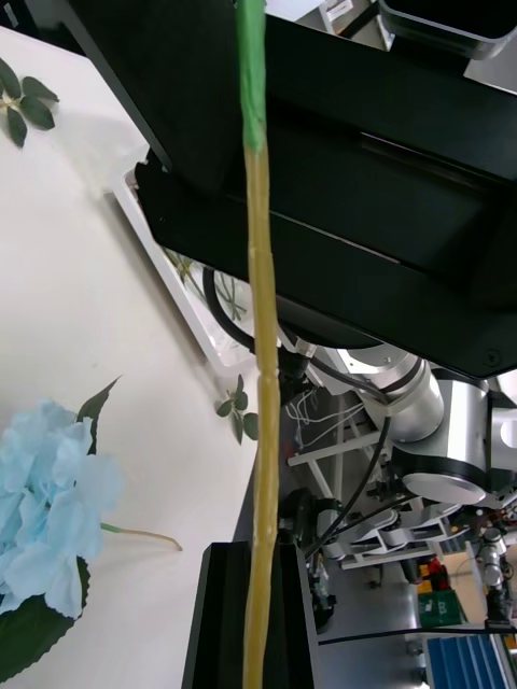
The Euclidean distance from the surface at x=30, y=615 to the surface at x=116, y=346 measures 30.1 cm.
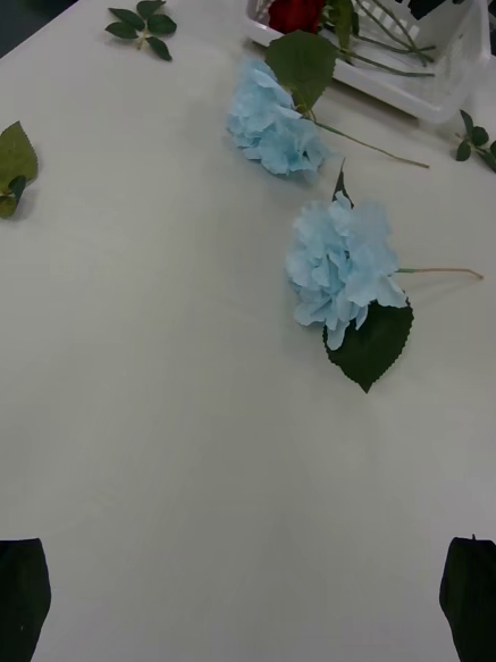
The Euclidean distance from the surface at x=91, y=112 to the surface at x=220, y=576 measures 49.3 cm.
